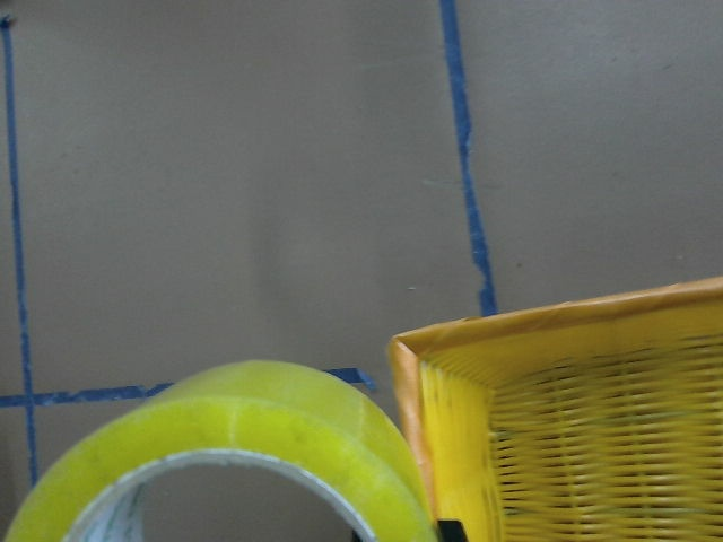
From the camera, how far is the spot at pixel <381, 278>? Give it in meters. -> ~0.344 meters
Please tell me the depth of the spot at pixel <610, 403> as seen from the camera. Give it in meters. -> ~0.282 meters
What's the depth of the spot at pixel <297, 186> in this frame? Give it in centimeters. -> ~37.0 centimeters
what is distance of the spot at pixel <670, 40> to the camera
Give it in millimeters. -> ~292 millimeters
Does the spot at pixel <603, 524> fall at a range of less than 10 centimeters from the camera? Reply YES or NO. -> NO
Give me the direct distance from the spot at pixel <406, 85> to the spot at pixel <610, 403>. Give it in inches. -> ~9.1 inches
